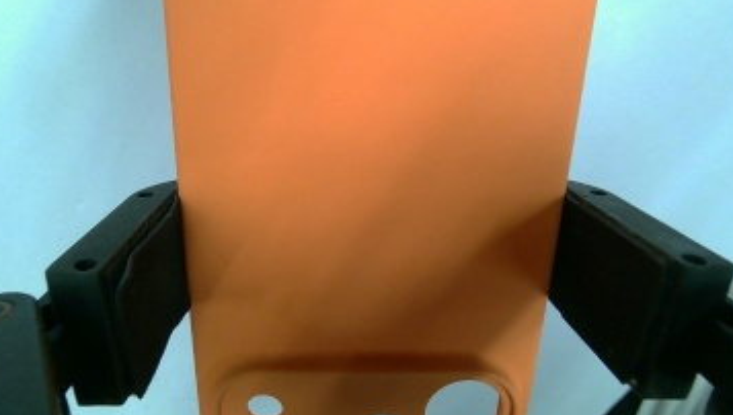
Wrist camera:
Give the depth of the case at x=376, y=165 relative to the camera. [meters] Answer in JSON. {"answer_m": 0.079}
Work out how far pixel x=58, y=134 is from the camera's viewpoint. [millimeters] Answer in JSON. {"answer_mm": 130}
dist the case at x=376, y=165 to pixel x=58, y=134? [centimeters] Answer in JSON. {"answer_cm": 11.0}
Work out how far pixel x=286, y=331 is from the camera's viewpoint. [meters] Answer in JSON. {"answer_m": 0.086}
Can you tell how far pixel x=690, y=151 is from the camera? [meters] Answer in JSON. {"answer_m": 0.154}
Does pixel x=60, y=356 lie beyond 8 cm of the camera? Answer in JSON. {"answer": false}
